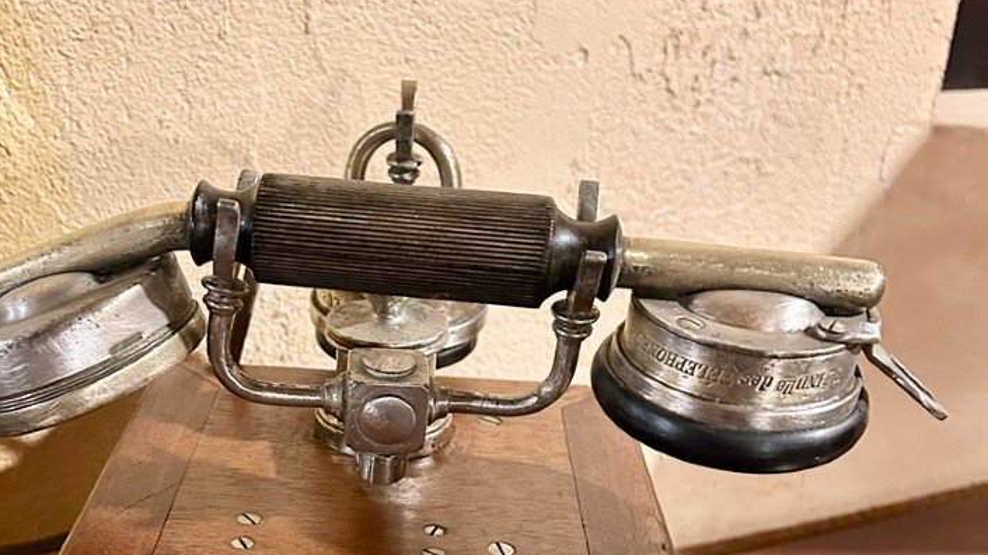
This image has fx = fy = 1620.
Q1. Determine whether the spot at pixel (779,198) or the ear cap near (73,342) is closer to the camera.
(a) the ear cap near (73,342)
(b) the spot at pixel (779,198)
A1. a

Q2. Quick one: how much further out is the spot at pixel (170,423) than the spot at pixel (307,233)?
(a) 0.081 metres
(b) 0.151 metres
A2. a

Q3. How far off is the metal ring loop from whoever took this picture?
(a) 0.509 metres
(b) 0.251 metres
A3. a

Q4. Find the distance between the metal ring loop near (419,138) and the ear cap near (73,342).
(a) 0.157 metres
(b) 0.253 metres
(c) 0.097 metres
A4. a

Q5. What's the distance to the spot at pixel (294,444) from the camera position?
(a) 0.489 metres
(b) 0.128 metres
(c) 0.250 metres
(d) 0.956 metres
A5. a

